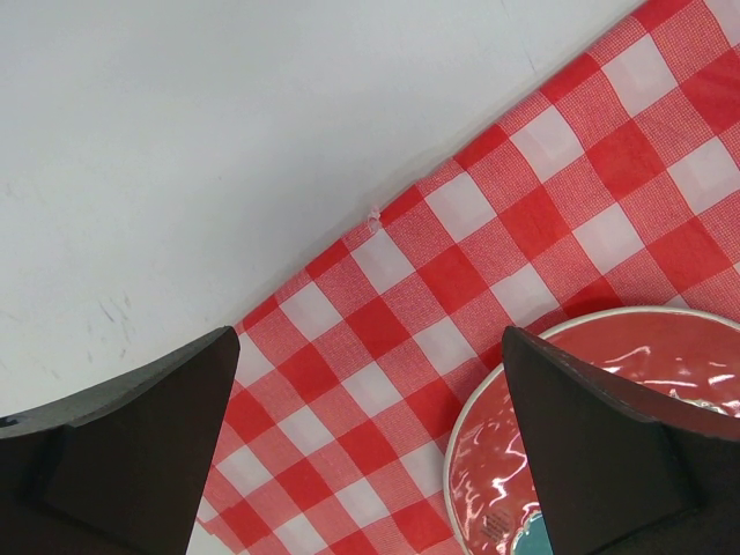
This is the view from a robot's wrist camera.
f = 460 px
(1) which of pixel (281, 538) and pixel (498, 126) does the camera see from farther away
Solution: Pixel (281, 538)
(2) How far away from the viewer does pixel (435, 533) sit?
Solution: 0.304 m
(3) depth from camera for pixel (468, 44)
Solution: 0.256 m
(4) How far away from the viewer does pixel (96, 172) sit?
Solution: 0.311 m
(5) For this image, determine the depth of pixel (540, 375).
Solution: 0.115 m
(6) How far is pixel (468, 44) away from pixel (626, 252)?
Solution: 0.148 m
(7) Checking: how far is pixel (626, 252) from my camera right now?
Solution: 0.254 m
